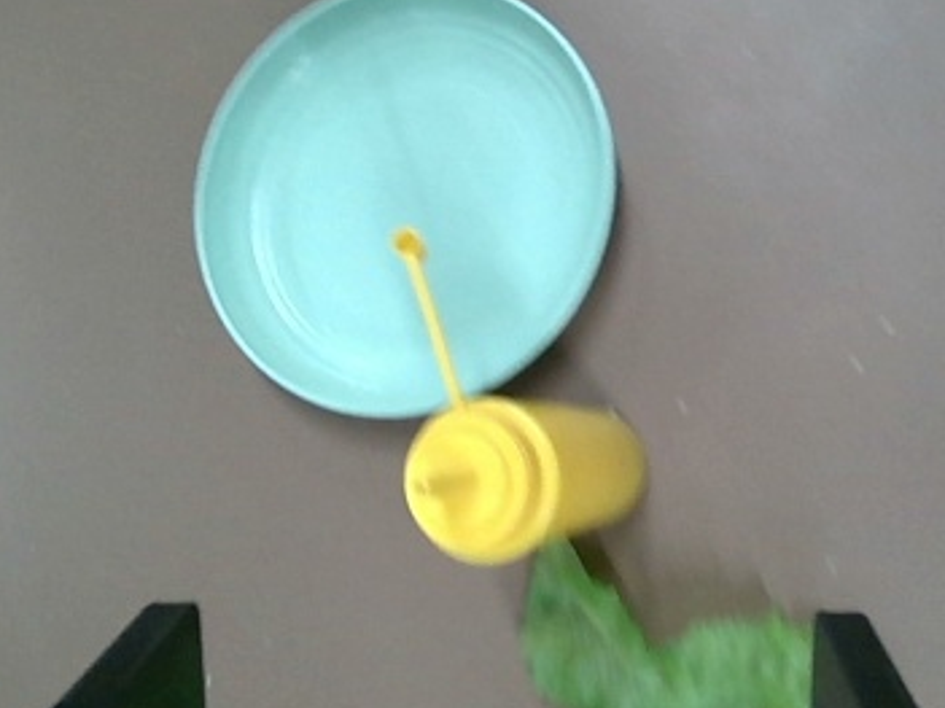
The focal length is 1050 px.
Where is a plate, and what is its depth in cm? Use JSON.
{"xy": [421, 100], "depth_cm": 48.2}
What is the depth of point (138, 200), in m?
0.518
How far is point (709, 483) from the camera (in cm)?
42.4
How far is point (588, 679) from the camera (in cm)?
40.7
